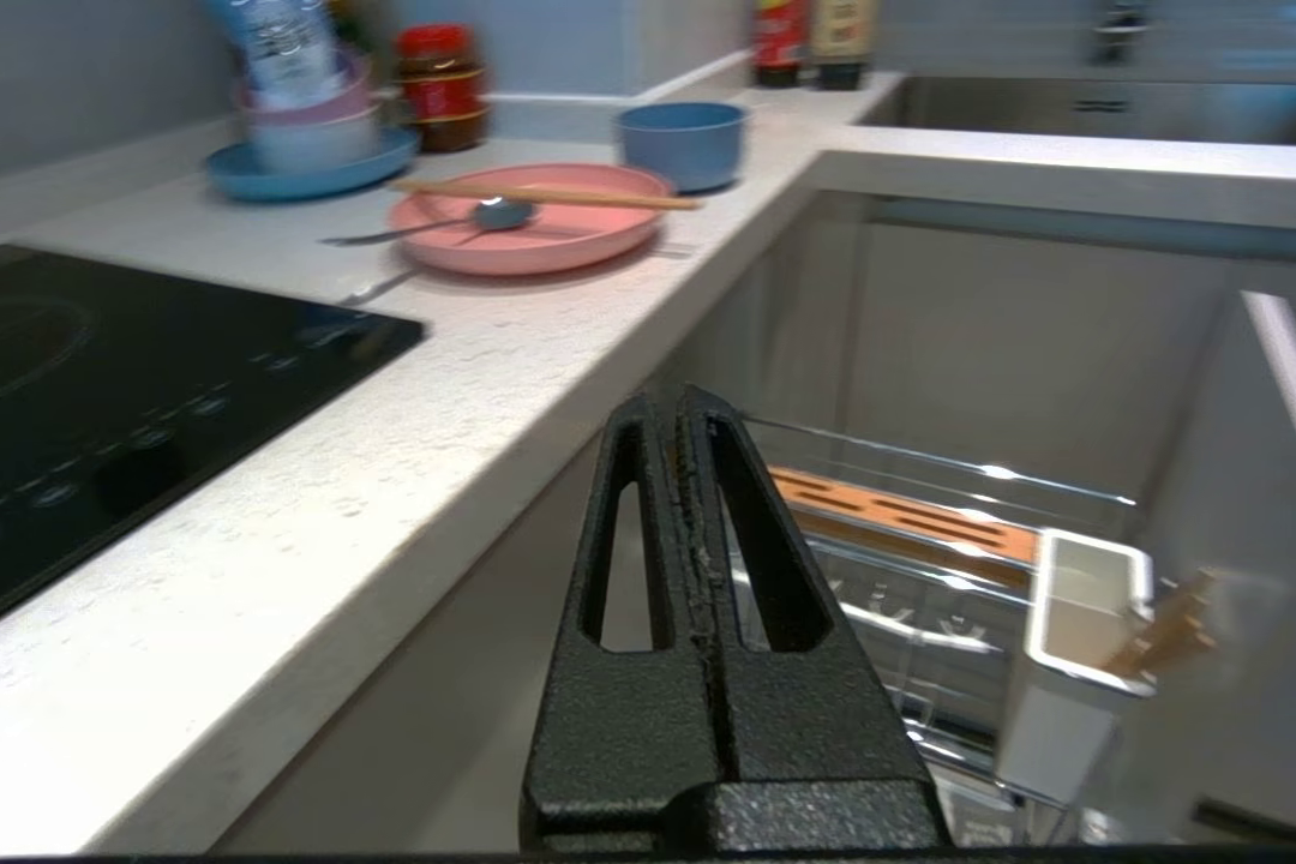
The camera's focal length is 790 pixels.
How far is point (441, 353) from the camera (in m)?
0.40
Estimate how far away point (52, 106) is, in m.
0.66
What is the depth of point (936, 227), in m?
0.74
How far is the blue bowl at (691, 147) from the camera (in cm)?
62.5
